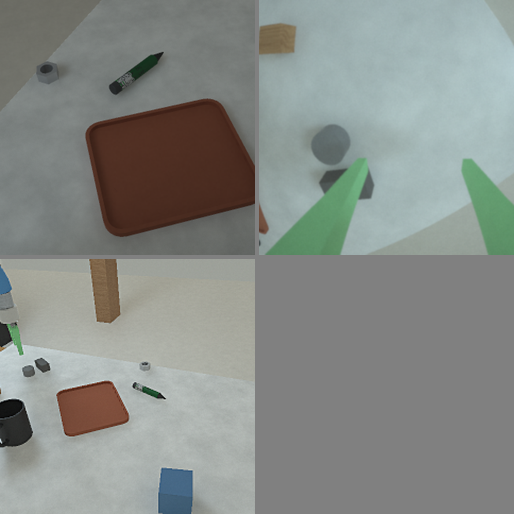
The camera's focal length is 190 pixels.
How far off is the surface at (306, 86) from whoever took this picture? Round it. Tell me briefly. The camera is 19 cm from the surface at (306, 86).
Which is closer to the camera if you compare the surface at (407, 169) and the cube at (277, 39)? Tell me briefly. The cube at (277, 39), I think.
Which one is farther, camera-wise: the cylinder at (331, 144) or the surface at (297, 173)? Tell me briefly. The surface at (297, 173), by depth.
How far back from the lens is the surface at (398, 144)? Round it. Tell me briefly. Its depth is about 21 cm.
Please tell me the depth of the surface at (287, 7) as seen from the camera. Round it. Tell me briefly. The surface at (287, 7) sits about 17 cm away.
The surface at (399, 1) vs the surface at (473, 110), which is nearer the lens? Tell me briefly. Looks like the surface at (399, 1).
